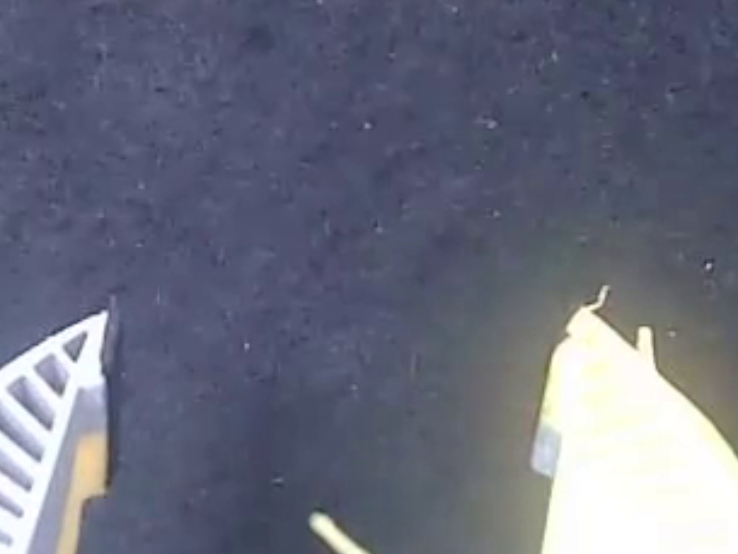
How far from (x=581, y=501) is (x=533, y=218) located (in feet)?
0.267

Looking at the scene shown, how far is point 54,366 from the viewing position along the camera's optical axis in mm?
118

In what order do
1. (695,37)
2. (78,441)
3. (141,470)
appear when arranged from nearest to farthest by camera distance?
(78,441), (141,470), (695,37)

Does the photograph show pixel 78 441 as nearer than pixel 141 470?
Yes

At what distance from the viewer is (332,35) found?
0.597 feet

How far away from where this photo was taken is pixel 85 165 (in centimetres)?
16.6

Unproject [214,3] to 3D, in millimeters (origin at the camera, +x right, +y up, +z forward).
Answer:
(-26, 45, 179)

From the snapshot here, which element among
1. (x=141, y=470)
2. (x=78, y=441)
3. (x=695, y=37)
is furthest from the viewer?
(x=695, y=37)

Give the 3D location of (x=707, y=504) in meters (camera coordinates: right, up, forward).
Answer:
(0.029, -0.020, 0.102)

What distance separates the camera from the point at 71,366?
0.384 feet

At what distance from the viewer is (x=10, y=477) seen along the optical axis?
0.103 metres

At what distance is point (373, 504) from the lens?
6.29 inches

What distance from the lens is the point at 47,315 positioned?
0.158 meters

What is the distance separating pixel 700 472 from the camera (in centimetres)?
10.6

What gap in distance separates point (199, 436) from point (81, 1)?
7.3 centimetres

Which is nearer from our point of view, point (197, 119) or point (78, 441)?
point (78, 441)

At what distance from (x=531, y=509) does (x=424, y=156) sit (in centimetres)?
5.6

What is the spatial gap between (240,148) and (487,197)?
40mm

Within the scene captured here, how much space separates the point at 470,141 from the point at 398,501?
0.059 m

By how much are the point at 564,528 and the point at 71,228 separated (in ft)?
0.302

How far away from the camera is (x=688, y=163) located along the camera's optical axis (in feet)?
0.618

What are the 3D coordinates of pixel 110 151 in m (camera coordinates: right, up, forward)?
(-0.040, 0.019, 0.168)
